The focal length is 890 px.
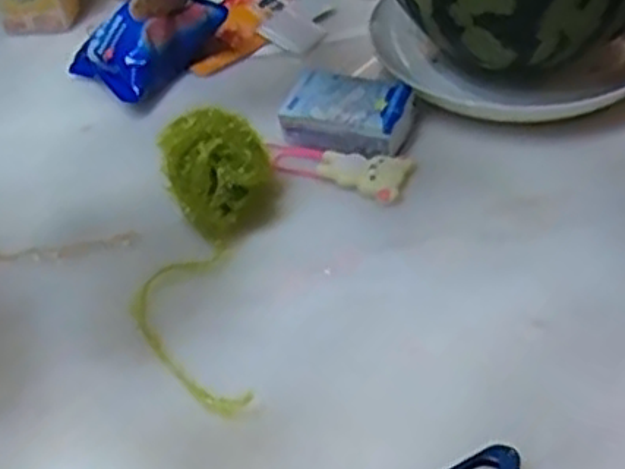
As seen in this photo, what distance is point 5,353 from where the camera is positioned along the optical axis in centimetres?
46.2

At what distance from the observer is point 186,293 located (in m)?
0.467

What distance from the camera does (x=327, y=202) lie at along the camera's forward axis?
51.7 cm

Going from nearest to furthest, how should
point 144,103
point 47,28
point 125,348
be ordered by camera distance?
point 125,348 → point 144,103 → point 47,28

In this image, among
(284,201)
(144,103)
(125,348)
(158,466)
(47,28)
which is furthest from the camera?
(47,28)

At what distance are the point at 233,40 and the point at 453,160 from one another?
0.210 meters

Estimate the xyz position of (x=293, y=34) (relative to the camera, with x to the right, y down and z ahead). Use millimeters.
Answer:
(-14, -147, 652)

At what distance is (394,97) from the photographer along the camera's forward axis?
21.56 inches

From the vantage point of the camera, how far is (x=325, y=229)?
50.2 centimetres

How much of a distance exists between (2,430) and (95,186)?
16.8 cm

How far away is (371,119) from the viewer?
20.96 inches

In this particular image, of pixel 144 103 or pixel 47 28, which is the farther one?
pixel 47 28

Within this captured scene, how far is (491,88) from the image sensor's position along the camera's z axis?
580mm

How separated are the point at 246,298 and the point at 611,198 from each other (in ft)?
0.696

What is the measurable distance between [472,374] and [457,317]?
0.040 metres

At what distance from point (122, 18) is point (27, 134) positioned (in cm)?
10.3

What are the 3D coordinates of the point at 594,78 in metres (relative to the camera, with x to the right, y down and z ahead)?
(0.190, -0.105, 0.591)

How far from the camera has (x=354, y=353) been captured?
431 millimetres

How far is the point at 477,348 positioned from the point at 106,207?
23.3 centimetres

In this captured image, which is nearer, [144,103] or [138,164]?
[138,164]

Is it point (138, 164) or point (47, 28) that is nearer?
point (138, 164)

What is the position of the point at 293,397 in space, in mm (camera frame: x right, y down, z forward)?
(-9, 75, 414)

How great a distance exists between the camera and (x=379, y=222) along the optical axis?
0.504 m
